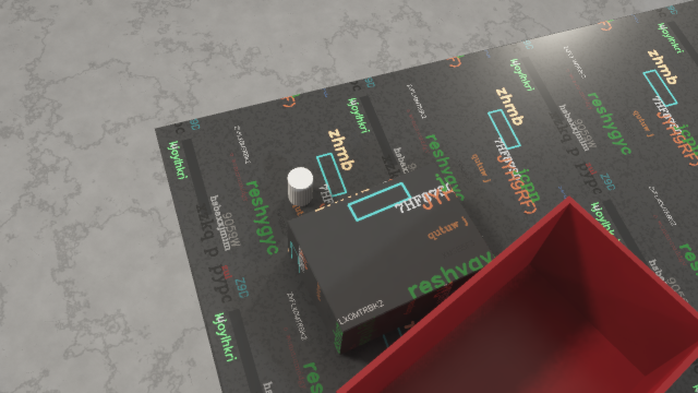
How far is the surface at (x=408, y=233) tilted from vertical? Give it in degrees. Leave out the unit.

90

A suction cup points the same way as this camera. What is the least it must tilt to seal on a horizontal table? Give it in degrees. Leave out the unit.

29

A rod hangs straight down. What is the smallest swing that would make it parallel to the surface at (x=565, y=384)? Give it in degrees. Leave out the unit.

90

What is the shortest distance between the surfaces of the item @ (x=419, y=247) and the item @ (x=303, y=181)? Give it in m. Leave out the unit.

0.034

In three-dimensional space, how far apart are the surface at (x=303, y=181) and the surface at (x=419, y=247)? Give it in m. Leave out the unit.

0.118

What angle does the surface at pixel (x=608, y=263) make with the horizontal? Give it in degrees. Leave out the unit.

90

